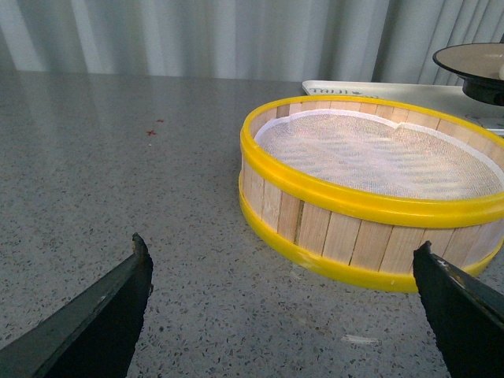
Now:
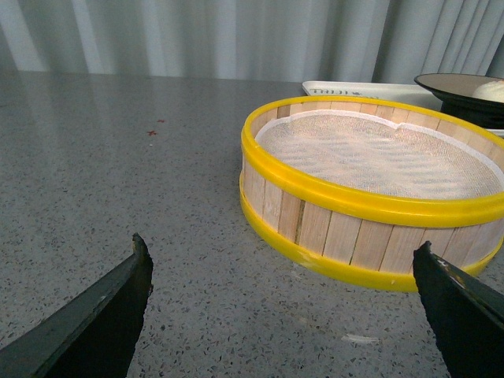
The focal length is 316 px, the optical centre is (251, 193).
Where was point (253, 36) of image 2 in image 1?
[253, 36]
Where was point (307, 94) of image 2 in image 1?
[307, 93]
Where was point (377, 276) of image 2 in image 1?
[377, 276]
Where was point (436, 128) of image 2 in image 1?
[436, 128]
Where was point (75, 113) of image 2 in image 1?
[75, 112]
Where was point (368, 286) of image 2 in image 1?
[367, 286]
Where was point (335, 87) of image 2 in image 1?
[335, 87]
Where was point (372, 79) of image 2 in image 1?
[372, 79]
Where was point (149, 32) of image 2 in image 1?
[148, 32]
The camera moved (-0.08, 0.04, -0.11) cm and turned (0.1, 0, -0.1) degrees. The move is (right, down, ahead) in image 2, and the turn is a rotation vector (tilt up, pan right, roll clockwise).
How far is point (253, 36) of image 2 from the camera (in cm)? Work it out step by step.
Match in image 1: (253, 36)
Lens distortion: small
Corrected for the turn = (253, 36) rotated by (-0.1, 0, 0.1) degrees = (253, 37)
Parallax in y = 37 - 36 = 1 px, too small to triangulate
Depth: about 67.6 cm
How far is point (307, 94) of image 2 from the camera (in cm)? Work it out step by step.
Match in image 1: (307, 93)
Lens distortion: small
Corrected for the turn = (307, 93) rotated by (-0.1, 0, 0.1) degrees = (307, 94)
Parallax in x = 307 - 307 = 0 px, too small to triangulate
Depth: about 61.1 cm
